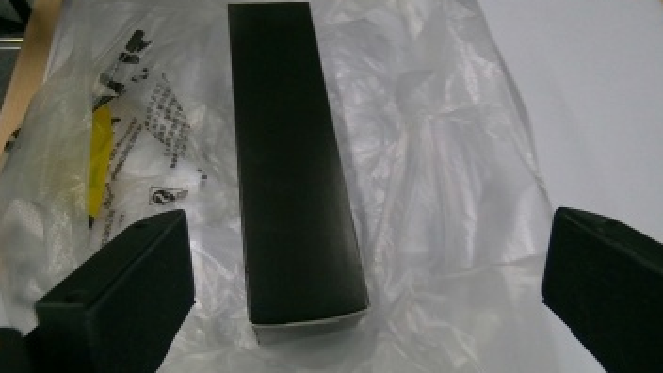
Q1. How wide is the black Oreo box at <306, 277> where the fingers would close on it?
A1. 45 mm

